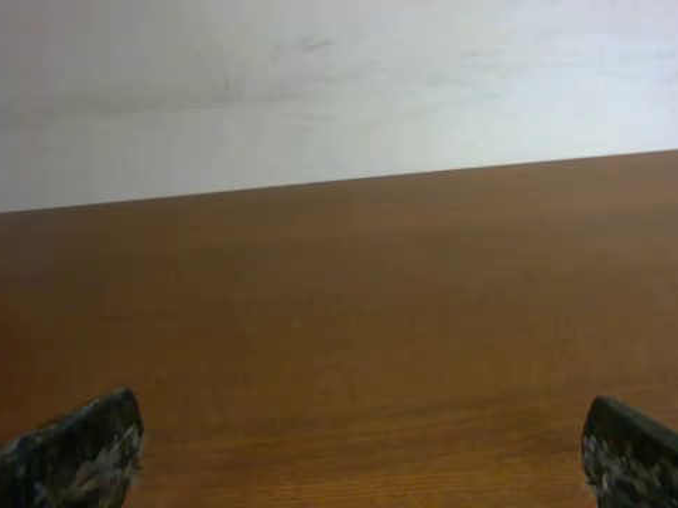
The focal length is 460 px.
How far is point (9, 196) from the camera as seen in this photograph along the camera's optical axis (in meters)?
0.66

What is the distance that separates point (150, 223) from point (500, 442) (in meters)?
0.48

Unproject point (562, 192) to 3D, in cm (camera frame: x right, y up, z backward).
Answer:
(26.2, 7.2, -51.8)

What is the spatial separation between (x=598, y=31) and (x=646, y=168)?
0.18 metres

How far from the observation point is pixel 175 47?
545 mm

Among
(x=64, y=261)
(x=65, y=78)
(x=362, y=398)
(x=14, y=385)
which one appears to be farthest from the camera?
(x=65, y=78)

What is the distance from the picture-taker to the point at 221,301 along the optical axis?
1.376ft

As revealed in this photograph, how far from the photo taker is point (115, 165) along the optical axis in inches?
24.64

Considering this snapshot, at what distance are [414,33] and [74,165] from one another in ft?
1.54

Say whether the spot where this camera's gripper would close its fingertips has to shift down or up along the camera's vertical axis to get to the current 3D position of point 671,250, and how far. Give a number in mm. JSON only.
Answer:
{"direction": "up", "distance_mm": 37}

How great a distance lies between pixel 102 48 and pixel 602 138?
62.8 cm

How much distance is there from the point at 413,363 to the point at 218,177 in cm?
41.4

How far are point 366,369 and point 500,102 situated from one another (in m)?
0.40

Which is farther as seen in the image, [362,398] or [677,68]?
[677,68]

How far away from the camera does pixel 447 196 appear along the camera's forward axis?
543 mm

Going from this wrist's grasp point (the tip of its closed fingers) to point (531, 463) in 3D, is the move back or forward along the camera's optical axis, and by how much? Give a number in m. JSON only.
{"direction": "forward", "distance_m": 0.153}

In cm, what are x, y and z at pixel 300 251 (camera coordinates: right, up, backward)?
(-3.9, 0.2, -47.5)

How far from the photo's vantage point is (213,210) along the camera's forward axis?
1.920 feet

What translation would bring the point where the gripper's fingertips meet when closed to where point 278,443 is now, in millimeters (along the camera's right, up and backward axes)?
(-42, -83, -189)

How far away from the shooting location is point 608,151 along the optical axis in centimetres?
58.8

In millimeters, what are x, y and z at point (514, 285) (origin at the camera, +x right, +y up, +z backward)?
(151, -27, -385)

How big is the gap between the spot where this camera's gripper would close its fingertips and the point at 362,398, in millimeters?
219

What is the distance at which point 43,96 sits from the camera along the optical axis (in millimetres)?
581

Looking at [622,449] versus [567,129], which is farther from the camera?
[567,129]

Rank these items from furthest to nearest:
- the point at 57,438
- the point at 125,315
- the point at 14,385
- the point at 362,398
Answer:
the point at 125,315, the point at 14,385, the point at 362,398, the point at 57,438

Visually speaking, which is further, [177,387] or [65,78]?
[65,78]

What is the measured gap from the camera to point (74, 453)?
0.247 feet
